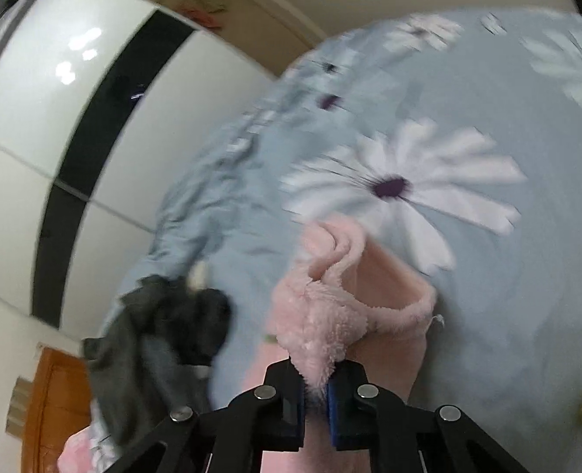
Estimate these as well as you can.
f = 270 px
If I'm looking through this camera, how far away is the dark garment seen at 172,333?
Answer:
The depth is 38.3 cm.
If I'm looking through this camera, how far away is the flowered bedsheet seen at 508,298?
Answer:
The depth is 12.7 cm.
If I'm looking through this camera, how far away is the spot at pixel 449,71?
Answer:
The depth is 24.8 cm.
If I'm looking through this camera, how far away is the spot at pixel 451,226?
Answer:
The depth is 18.2 cm.
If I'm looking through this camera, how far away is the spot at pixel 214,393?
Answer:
The depth is 34.1 cm.
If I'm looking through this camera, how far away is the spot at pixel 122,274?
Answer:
The depth is 135.6 cm.
